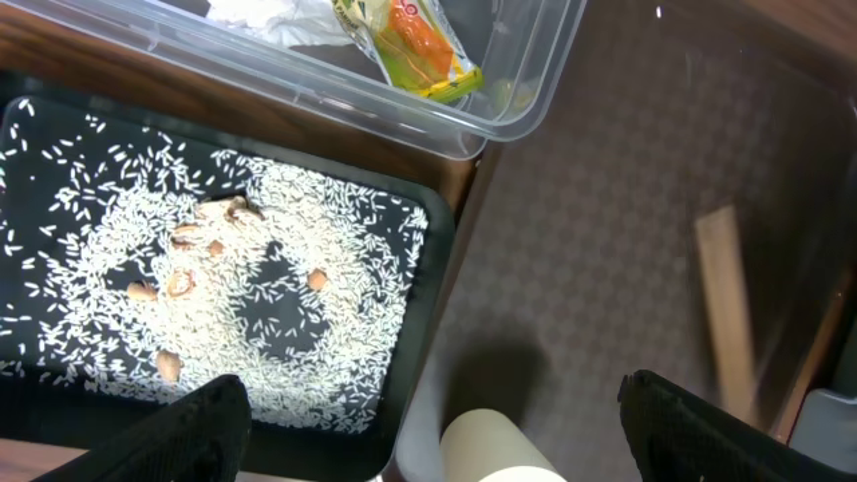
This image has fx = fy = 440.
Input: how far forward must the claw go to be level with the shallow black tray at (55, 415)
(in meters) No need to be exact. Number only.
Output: 0.11
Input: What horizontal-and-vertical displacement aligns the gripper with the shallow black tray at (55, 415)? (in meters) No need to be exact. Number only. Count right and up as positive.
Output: [-0.22, -0.13]
